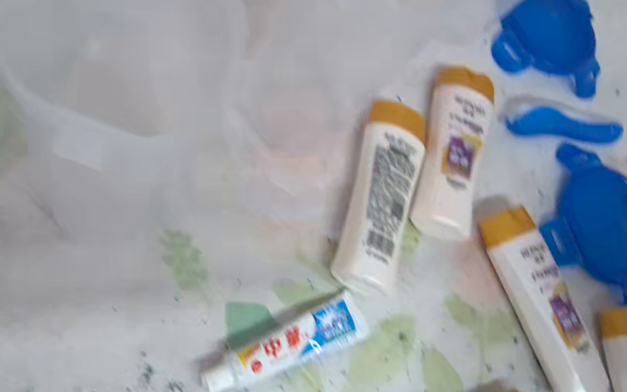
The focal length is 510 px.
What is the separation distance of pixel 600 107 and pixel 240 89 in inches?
12.39

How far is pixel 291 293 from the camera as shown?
299 mm

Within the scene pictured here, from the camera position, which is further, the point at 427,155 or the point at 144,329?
the point at 427,155

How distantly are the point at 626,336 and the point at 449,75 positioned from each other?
0.20m

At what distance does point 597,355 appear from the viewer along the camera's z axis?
34.3cm

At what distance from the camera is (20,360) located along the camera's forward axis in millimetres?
230

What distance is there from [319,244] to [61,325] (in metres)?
0.15

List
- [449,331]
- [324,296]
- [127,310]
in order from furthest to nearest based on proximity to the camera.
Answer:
[449,331], [324,296], [127,310]

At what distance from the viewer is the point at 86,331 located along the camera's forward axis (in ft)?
0.81

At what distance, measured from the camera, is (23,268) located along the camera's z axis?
0.24m

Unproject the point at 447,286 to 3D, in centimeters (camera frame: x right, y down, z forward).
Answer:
(8.6, 5.7, 34.6)

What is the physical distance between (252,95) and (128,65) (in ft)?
0.26

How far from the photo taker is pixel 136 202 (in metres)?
0.28

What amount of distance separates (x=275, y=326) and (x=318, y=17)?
0.693ft

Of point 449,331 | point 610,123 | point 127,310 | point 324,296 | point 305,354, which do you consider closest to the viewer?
point 127,310

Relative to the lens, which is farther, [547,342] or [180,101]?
[547,342]

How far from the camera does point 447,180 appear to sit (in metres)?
0.34

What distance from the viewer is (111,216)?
0.890 ft

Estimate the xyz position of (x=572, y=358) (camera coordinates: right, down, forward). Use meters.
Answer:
(0.159, 0.096, 0.333)

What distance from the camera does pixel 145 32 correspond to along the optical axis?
1.044 feet

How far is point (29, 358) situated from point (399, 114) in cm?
25.8

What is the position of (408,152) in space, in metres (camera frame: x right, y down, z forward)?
(0.058, -0.025, 0.338)

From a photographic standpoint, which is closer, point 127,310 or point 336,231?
point 127,310
